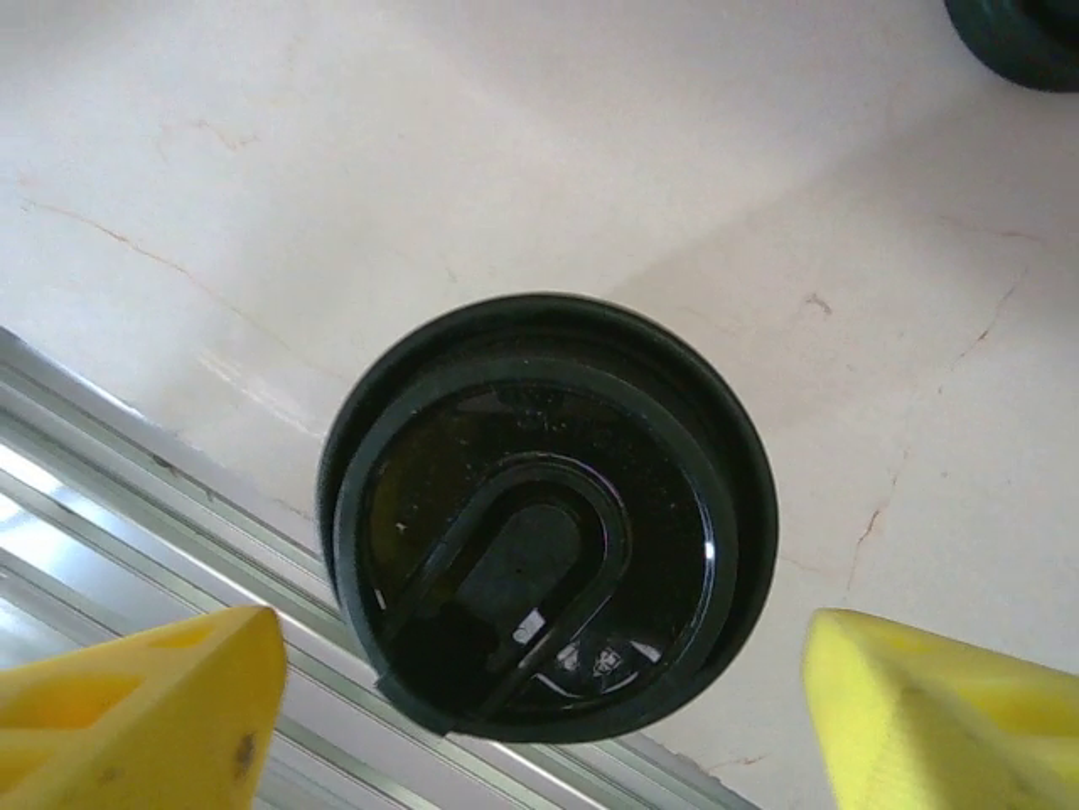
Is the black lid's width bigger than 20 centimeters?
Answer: no
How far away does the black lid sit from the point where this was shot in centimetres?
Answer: 11.8 centimeters
